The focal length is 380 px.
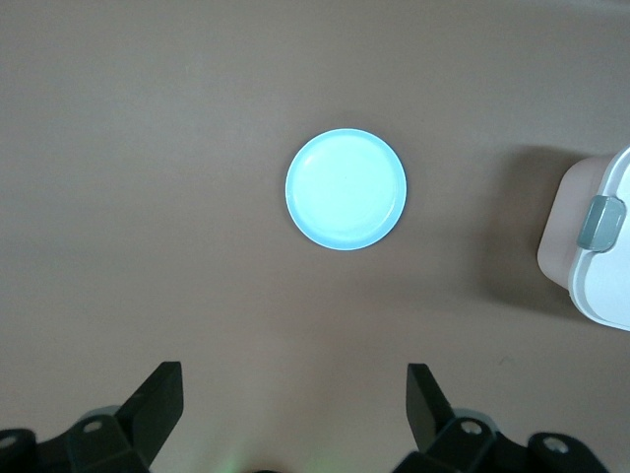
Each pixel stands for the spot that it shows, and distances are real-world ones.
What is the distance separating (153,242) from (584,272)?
24.51 inches

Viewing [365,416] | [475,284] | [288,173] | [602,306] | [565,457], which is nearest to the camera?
[565,457]

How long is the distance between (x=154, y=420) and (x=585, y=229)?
1.658 feet

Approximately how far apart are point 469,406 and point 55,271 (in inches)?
29.64

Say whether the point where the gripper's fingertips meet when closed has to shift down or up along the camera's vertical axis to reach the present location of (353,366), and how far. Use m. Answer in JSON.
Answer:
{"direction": "down", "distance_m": 0.154}

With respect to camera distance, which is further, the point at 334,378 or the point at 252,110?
the point at 334,378

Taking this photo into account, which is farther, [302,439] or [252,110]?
[302,439]

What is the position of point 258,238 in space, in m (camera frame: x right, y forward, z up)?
(-0.097, 0.624, 0.003)

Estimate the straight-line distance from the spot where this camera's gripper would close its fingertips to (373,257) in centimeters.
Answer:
47.0

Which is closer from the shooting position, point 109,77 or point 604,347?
point 109,77

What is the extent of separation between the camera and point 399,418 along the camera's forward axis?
673 mm

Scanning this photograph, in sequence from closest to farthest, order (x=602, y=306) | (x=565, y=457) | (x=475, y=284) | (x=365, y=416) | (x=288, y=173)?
(x=565, y=457), (x=602, y=306), (x=288, y=173), (x=475, y=284), (x=365, y=416)

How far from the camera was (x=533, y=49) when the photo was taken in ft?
1.831

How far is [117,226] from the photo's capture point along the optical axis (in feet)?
2.065

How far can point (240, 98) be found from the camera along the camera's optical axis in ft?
1.923

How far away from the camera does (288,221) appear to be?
617 millimetres

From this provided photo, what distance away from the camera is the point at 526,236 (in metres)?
0.607

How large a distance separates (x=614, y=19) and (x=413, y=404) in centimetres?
68.0

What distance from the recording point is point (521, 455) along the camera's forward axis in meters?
0.100

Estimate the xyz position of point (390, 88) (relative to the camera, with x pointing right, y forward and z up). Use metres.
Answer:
(0.109, 0.575, 0.231)

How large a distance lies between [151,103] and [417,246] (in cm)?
47.8

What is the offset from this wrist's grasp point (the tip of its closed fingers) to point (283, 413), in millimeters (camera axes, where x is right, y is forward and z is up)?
(-51, 515, -246)

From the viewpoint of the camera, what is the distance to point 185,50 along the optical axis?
22.69 inches

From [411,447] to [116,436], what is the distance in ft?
2.299

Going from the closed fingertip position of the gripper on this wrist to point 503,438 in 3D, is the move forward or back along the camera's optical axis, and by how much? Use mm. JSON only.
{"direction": "back", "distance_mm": 50}

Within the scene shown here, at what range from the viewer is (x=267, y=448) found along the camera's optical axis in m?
0.694

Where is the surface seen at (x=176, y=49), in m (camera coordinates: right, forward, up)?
(-0.215, 0.577, 0.291)
